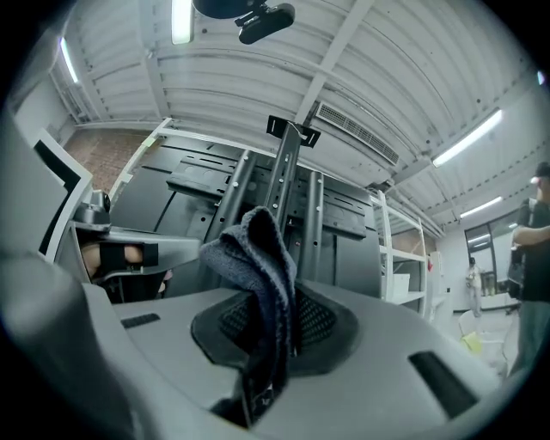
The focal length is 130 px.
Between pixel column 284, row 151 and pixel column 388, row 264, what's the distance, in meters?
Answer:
1.096
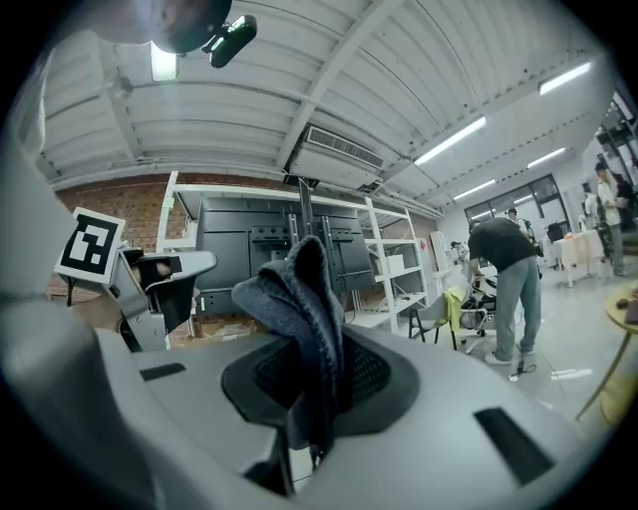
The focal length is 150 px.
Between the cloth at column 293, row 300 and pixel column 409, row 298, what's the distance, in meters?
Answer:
2.262
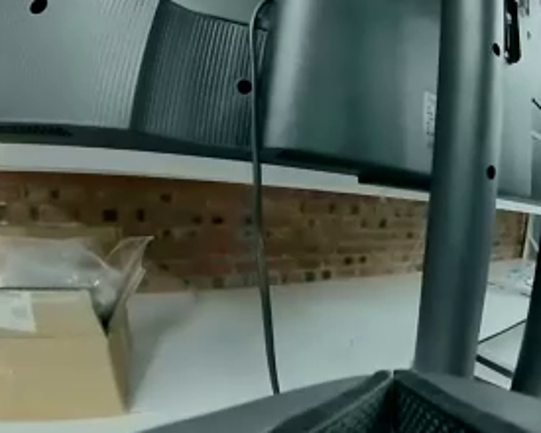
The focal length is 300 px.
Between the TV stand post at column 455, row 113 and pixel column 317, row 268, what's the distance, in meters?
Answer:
1.120
